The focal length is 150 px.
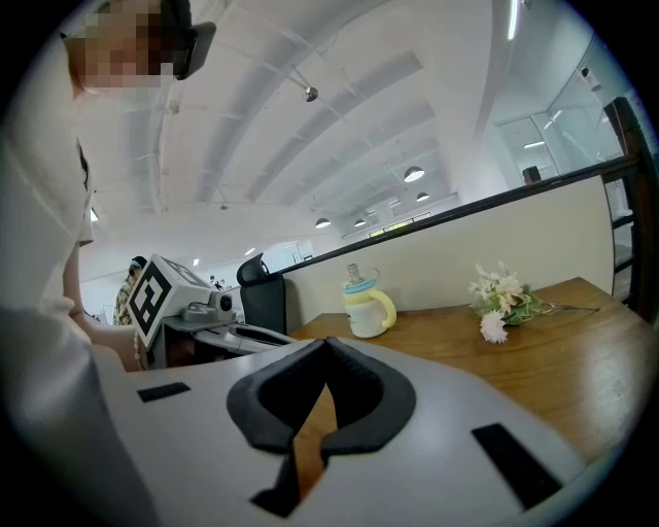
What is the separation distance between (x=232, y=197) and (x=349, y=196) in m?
3.742

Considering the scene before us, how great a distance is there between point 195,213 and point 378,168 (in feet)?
17.076

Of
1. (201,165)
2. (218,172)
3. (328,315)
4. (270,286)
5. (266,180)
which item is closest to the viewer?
(328,315)

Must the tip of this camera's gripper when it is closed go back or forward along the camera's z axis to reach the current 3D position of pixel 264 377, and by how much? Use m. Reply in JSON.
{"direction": "back", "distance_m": 0.052}

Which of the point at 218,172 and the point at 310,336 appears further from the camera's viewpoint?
the point at 218,172

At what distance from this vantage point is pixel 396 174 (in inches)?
170.86

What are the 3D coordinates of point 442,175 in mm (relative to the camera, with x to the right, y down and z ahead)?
(3632, -2736, 3945)

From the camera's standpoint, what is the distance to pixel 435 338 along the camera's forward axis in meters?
0.301

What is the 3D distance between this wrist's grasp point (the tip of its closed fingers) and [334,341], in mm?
13

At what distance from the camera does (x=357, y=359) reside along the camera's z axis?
0.074m

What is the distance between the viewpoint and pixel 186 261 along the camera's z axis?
3412 millimetres

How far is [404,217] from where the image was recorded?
529.1 centimetres

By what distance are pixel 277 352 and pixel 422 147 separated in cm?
513.1

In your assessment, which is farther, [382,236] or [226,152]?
[226,152]

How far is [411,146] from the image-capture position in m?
3.233

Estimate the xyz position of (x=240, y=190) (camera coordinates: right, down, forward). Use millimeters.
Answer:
(-2306, -1840, 3563)

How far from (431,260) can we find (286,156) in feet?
12.472

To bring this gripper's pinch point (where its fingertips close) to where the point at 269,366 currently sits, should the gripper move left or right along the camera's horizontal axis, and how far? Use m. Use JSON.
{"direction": "left", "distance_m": 0.021}

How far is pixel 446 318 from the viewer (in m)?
0.352

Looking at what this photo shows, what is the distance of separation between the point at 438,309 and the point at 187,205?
5.025 metres

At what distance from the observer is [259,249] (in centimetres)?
480.3

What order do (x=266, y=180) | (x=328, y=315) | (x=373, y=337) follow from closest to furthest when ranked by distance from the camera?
1. (x=373, y=337)
2. (x=328, y=315)
3. (x=266, y=180)

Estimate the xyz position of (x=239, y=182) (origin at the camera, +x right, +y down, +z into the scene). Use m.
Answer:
(-2.182, -1.923, 3.277)

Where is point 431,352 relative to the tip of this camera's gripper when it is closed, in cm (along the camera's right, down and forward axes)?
(22.4, 13.9, 15.6)

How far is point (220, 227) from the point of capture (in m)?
3.785

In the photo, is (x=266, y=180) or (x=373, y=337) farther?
(x=266, y=180)

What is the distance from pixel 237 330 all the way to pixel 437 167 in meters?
5.832
